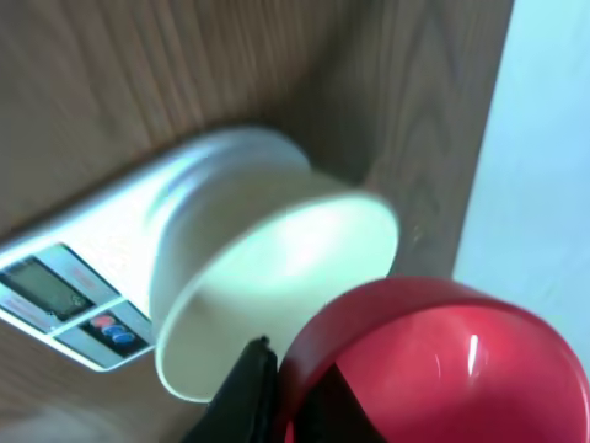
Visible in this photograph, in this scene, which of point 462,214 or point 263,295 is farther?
point 462,214

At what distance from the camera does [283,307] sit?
32.0 centimetres

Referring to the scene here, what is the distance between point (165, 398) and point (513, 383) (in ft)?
1.35

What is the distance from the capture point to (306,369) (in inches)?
2.93

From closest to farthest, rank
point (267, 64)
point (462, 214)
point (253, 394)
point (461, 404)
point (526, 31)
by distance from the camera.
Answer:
1. point (253, 394)
2. point (461, 404)
3. point (267, 64)
4. point (526, 31)
5. point (462, 214)

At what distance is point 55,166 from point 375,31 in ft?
0.74

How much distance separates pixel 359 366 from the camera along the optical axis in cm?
9.8

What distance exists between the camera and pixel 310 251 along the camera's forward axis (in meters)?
0.32

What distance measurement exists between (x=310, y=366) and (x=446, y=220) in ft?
1.74

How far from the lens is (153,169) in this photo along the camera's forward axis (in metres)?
0.23

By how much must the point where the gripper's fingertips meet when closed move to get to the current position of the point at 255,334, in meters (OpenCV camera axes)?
(-0.029, 0.052, 0.211)

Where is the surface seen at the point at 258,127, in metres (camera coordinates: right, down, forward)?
(-0.025, -0.065, 0.277)

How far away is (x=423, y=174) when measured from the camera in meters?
0.44

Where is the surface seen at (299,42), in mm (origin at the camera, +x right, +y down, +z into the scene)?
(3, -114, 254)

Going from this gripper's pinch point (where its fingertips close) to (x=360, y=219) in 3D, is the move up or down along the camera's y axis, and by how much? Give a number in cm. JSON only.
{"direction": "up", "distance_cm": 3.5}

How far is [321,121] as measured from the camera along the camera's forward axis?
1.008ft

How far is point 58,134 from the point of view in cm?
20.6

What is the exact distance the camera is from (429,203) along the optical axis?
1.625 feet

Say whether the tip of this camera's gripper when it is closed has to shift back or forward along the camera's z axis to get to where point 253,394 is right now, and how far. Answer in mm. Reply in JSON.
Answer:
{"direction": "back", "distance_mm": 27}

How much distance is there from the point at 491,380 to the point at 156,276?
0.17 metres

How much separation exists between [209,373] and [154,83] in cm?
18.4

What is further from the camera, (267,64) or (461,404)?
(267,64)

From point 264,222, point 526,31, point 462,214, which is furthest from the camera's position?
point 462,214

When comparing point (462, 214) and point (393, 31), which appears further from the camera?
point (462, 214)

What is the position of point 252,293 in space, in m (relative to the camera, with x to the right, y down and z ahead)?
(-0.034, 0.057, 0.317)

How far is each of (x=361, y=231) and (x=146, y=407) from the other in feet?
1.02

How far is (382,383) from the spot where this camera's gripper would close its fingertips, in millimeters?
26
